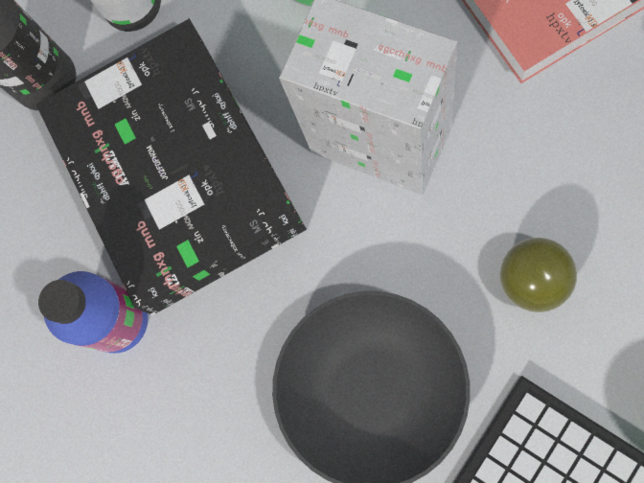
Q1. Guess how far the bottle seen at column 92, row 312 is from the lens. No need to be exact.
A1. 650 mm

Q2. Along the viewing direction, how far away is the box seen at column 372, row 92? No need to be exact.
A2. 583 mm

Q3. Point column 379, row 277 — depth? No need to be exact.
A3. 730 mm

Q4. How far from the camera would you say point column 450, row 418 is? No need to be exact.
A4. 676 mm

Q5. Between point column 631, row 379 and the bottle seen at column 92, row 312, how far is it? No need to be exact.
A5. 406 mm

